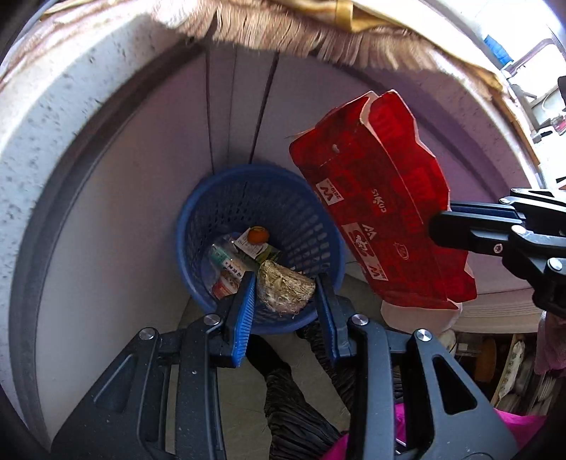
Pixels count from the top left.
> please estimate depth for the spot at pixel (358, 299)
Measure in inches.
31.9 inches
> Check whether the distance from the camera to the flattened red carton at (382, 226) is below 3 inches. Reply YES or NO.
NO
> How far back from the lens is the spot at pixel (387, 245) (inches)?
5.2 inches
